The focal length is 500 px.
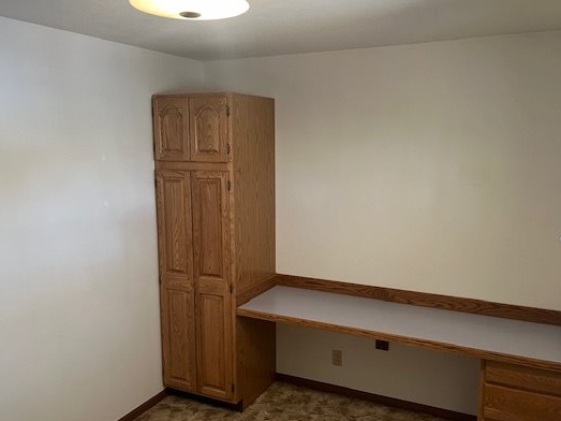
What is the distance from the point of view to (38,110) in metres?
2.67

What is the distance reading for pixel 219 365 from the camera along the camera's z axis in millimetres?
3453

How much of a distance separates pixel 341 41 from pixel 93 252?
1.98 m

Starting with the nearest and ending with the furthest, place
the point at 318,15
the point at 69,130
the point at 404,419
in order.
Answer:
the point at 318,15
the point at 69,130
the point at 404,419

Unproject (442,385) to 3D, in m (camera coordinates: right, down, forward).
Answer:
(1.10, 1.18, 3.41)

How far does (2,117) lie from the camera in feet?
8.15

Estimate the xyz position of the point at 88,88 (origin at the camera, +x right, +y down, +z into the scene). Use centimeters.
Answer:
(-112, -71, 296)

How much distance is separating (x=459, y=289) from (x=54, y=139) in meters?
2.60

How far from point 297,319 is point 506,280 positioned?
1307mm

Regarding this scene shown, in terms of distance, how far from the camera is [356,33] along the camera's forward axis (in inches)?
112

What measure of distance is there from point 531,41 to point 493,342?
67.5 inches

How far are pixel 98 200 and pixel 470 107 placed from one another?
2340mm

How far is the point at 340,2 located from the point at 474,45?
1.26 m

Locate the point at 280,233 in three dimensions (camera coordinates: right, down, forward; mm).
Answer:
(0, 174, 3810)

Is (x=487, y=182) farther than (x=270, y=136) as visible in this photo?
No

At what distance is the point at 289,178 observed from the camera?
372cm

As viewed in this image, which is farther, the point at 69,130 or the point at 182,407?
the point at 182,407

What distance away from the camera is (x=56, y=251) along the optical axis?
2803 millimetres

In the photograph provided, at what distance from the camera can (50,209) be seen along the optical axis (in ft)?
9.07

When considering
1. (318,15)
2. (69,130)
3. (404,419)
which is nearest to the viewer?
(318,15)

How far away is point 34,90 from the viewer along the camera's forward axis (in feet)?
8.66

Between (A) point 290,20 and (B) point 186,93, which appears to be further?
(B) point 186,93

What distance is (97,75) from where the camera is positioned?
3010 mm
